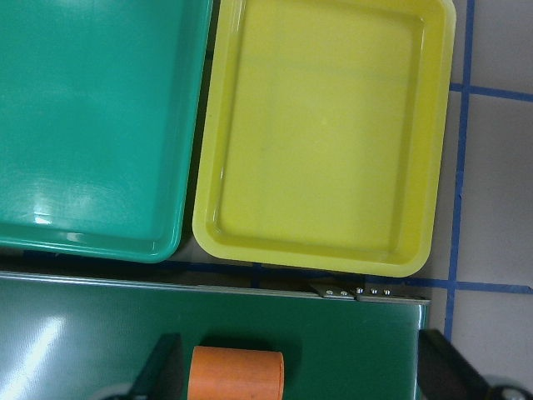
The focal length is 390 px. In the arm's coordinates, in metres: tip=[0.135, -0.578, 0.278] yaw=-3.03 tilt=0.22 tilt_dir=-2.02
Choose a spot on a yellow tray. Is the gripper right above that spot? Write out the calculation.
Yellow tray: at (322, 147)
Spot straight below the gripper: (251, 270)
Offset right in the image ≈ 0.085 m
Offset up in the image ≈ 0.138 m
Image right, in the arm's axes = (cos(yaw), sin(yaw)) = (cos(-3.03), sin(-3.03)) = (-0.994, -0.111)
Image up, in the arm's axes = (-sin(yaw), cos(yaw)) = (0.111, -0.994)
Move = offset right × image right + offset up × image up = 0.085 × (-0.994, -0.111) + 0.138 × (0.111, -0.994) = (-0.069, -0.147) m
New position = tip + move = (0.135, -0.578) + (-0.069, -0.147) = (0.066, -0.725) m
Length of the move = √((-0.069)² + (-0.147)²) = 0.162 m
Lined up (within 0.02 m)? 0.162 ≥ 0.02, so no
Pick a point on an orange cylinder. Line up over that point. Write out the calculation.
Orange cylinder: at (225, 374)
Spot straight below the gripper: (251, 270)
Offset right in the image ≈ -0.029 m
Offset up in the image ≈ -0.083 m
Image right, in the arm's axes = (cos(yaw), sin(yaw)) = (cos(-3.03), sin(-3.03)) = (-0.994, -0.111)
Image up, in the arm's axes = (-sin(yaw), cos(yaw)) = (0.111, -0.994)
Move = offset right × image right + offset up × image up = -0.029 × (-0.994, -0.111) + (-0.083) × (0.111, -0.994) = (0.020, 0.086) m
New position = tip + move = (0.135, -0.578) + (0.020, 0.086) = (0.155, -0.492) m
Length of the move = √(0.020² + 0.086²) = 0.088 m
Lined up before the move (within 0.02 m)? 0.088 ≥ 0.02, so no
